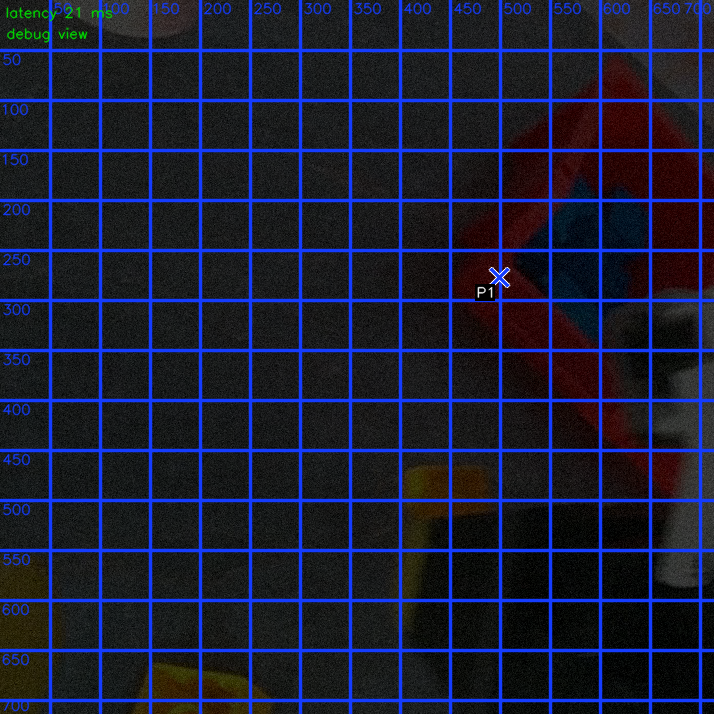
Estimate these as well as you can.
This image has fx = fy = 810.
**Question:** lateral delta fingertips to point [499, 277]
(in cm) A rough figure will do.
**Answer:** Right 2 cm.

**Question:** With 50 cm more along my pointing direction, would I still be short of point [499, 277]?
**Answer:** No.

